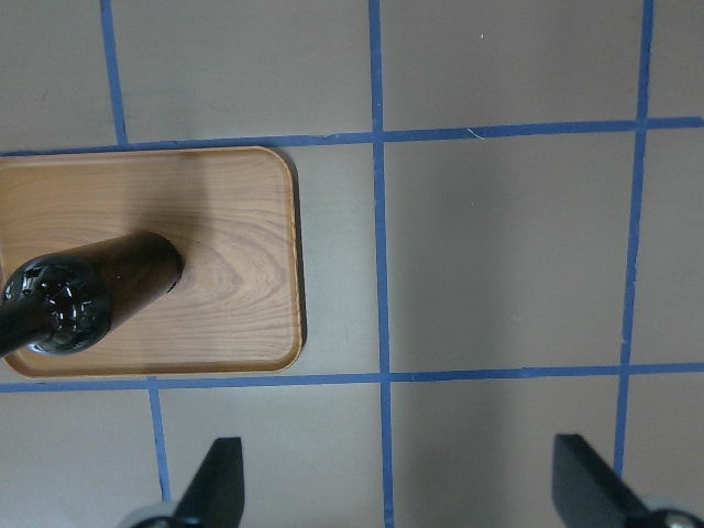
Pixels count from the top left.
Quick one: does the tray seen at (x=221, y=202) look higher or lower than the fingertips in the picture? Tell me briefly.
The tray seen at (x=221, y=202) is higher in the picture.

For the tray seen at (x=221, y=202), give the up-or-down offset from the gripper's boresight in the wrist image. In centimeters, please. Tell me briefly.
About 8.0cm up.

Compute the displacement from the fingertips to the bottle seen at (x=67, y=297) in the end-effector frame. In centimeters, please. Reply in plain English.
20.5cm to the left, 1.6cm up and 18.0cm forward to reach the bottle seen at (x=67, y=297).

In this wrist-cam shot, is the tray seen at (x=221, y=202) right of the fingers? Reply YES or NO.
NO

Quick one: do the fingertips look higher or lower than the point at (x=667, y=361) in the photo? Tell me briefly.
In the photo, the fingertips appear lower than the point at (x=667, y=361).

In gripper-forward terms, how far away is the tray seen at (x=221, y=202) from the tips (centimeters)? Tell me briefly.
Looks like 34.4cm.

